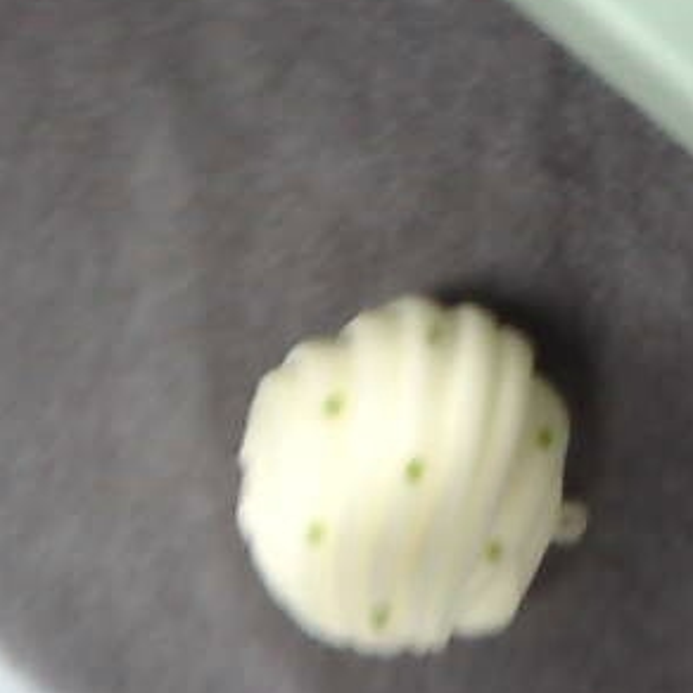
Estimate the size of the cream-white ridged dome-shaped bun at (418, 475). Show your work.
True size ~ 5.7 cm
Endpoints: (248, 541), (569, 418)
Size in the image = sqrt((569 - 248)**2 + (541 - 418)**2) = 344 px
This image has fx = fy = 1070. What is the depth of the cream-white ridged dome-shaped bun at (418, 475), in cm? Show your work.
Distance = focal length * true size / size in the image = 1070 * 5.7 / 344 = 17.7 cm
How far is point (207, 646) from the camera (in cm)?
20.7
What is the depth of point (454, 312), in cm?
17.6
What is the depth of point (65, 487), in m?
0.212
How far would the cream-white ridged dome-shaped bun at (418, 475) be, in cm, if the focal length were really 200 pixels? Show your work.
Distance = focal length * true size / size in the image = 200 * 5.7 / 344 = 3.3 cm
